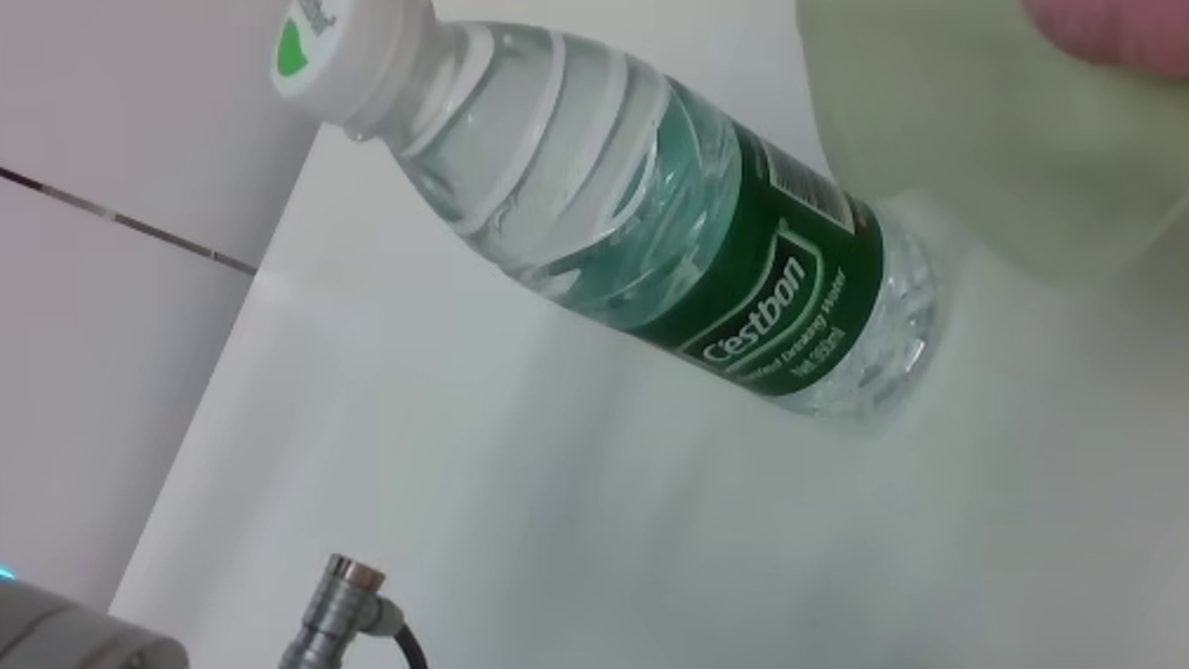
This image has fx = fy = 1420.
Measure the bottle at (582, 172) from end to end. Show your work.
True size: about 17.9 cm
Edges: (292, 3), (918, 369)
Size in the image = sqrt((918 - 292)^2 + (369 - 3)^2) = 725 px
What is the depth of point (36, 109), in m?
0.669
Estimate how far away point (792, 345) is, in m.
0.356
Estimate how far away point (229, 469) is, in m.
0.689
